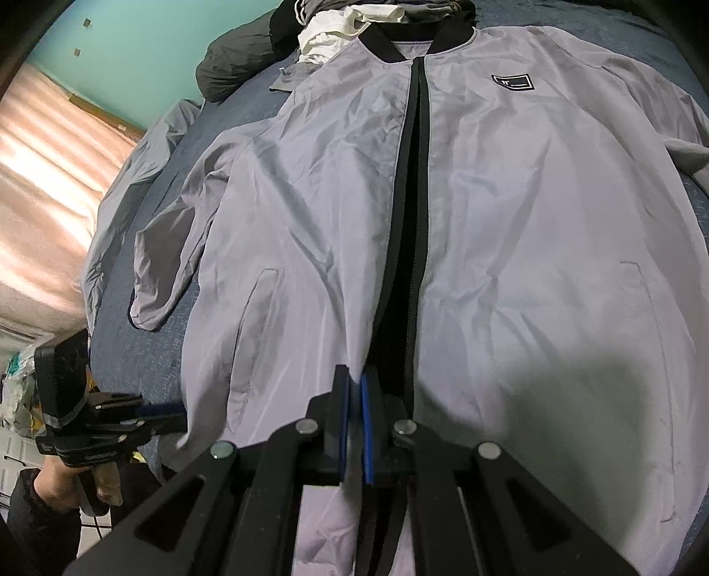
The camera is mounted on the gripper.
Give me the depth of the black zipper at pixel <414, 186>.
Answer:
17.2cm
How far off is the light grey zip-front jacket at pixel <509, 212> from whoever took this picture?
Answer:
13.3cm
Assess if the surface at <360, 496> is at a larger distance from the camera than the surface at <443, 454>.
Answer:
Yep
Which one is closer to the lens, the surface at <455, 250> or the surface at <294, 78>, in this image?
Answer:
The surface at <455, 250>
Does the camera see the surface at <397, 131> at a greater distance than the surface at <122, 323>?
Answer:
Nope
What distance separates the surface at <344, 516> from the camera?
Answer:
10.6cm
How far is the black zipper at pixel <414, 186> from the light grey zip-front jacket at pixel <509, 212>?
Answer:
6.8cm
